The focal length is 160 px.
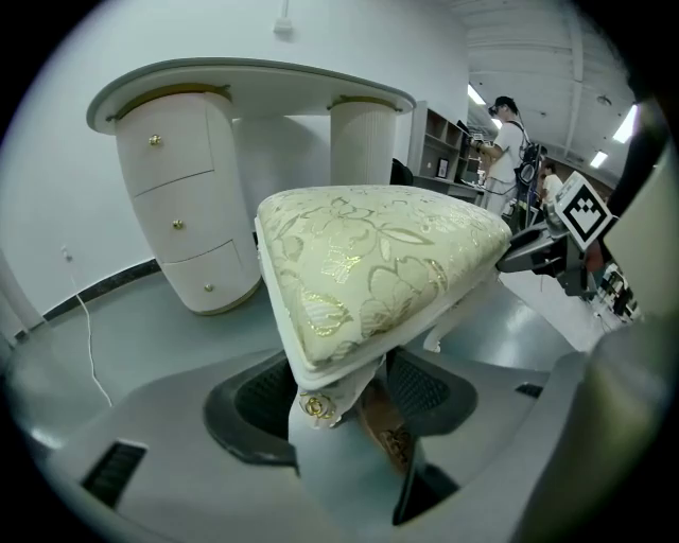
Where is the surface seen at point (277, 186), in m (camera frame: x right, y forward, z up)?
(-0.355, 0.808, 0.470)

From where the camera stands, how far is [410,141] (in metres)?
1.00

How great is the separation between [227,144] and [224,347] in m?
0.59

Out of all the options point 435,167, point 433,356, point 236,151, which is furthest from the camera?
point 435,167

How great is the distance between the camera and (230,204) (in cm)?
40.9

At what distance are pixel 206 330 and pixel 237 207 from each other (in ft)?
1.32

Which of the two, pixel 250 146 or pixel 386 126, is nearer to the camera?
pixel 386 126

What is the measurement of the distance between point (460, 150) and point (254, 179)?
1.86 meters

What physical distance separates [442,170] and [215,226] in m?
1.87

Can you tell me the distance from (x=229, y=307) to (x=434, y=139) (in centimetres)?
170.1

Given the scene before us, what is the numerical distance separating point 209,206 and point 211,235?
0.09 m

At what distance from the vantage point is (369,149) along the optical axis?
517 mm

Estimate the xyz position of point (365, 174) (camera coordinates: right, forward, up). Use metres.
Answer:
(0.100, 0.581, 0.380)

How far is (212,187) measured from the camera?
338 millimetres

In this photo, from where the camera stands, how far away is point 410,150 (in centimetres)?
103.5

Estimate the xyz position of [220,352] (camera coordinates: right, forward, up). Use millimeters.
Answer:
(-333, 352, -231)

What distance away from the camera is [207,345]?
0.36 m

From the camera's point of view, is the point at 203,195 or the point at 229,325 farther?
the point at 229,325

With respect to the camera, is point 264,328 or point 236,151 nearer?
point 264,328

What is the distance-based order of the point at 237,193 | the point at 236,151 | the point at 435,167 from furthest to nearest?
1. the point at 435,167
2. the point at 236,151
3. the point at 237,193

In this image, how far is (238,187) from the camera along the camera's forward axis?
0.43m

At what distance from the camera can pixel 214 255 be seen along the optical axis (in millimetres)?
410

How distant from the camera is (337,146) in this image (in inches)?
22.01
